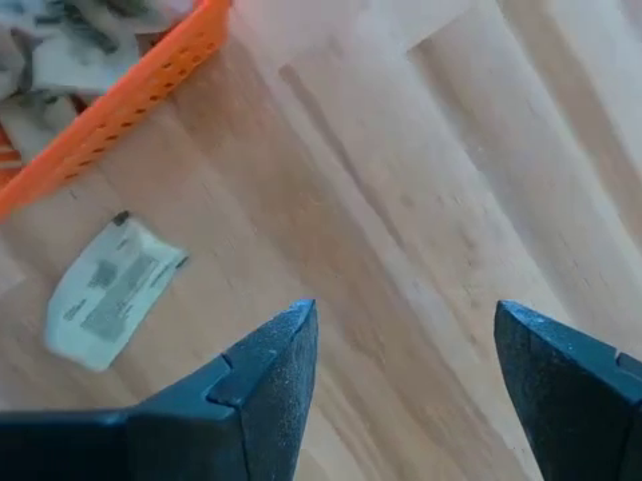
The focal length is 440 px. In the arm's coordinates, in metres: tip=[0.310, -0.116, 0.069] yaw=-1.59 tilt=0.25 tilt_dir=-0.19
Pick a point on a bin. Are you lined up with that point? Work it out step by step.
Bin: pixel (82, 120)
Spot straight below the gripper: (387, 264)
Offset right in the picture ≈ -0.088 m
Offset up in the picture ≈ 0.050 m
Picture right, in the arm's axes = (cos(yaw), sin(yaw)) = (cos(-1.59), sin(-1.59)) = (-0.019, -1.000)
Picture up, in the arm's axes = (-sin(yaw), cos(yaw)) = (1.000, -0.019)
Move = offset right × picture right + offset up × picture up = -0.088 × (-0.019, -1.000) + 0.050 × (1.000, -0.019) = (0.052, 0.087) m
New position = tip + move = (0.310, -0.116) + (0.052, 0.087) = (0.362, -0.029) m
Length of the move = √(0.052² + 0.087²) = 0.101 m
Lined up (within 0.02 m)? 0.101 ≥ 0.02, so no
